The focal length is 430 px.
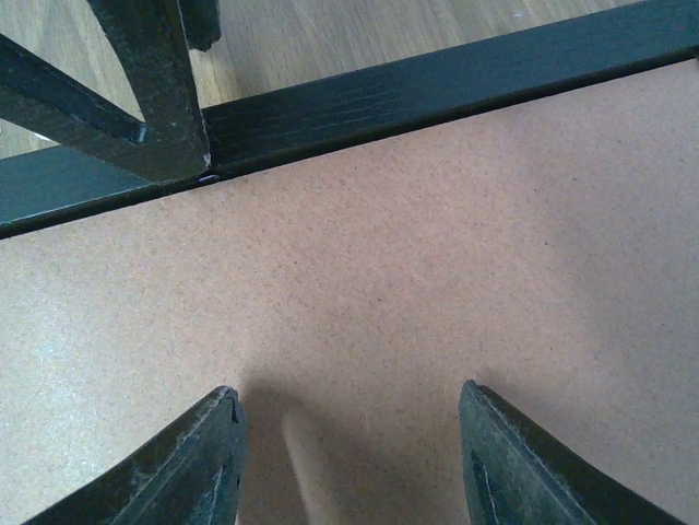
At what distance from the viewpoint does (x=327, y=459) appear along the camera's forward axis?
0.316 ft

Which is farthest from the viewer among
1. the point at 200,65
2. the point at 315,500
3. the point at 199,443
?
the point at 200,65

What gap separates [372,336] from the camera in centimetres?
10.2

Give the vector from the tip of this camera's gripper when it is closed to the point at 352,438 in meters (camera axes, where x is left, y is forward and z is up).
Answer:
(0.000, 0.001, -0.007)

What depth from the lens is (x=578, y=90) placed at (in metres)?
0.117

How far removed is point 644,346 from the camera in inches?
4.03

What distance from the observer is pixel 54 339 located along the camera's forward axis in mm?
101

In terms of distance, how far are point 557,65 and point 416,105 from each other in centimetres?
4.1

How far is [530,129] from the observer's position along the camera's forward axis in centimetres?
11.4

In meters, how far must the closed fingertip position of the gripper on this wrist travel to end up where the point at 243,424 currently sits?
0.026

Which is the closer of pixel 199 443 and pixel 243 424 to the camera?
pixel 199 443

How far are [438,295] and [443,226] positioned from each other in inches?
0.70

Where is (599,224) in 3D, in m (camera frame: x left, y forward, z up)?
(-0.063, 0.109, 0.010)

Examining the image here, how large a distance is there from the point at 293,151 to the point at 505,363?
0.241ft

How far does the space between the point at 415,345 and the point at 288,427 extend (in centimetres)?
3.5

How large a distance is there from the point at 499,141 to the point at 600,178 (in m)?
0.028

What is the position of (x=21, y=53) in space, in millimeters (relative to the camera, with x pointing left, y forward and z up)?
(57, 73, 36)

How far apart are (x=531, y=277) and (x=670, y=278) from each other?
3.5cm

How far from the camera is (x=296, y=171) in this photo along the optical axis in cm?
11.1

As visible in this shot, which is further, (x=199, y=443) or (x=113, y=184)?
(x=113, y=184)

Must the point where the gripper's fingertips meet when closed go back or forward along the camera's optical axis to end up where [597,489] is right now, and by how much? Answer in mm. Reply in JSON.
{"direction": "back", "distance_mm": 41}

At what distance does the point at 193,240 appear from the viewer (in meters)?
0.107

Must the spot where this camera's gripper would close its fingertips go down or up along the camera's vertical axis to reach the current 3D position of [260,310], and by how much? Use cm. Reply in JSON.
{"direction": "up", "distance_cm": 2.2}

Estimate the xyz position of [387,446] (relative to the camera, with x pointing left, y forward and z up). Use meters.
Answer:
(-0.008, 0.097, -0.041)

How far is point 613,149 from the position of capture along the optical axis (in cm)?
11.3

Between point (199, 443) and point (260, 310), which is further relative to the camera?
point (260, 310)

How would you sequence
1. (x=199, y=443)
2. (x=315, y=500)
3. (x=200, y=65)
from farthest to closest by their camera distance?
(x=200, y=65) → (x=315, y=500) → (x=199, y=443)
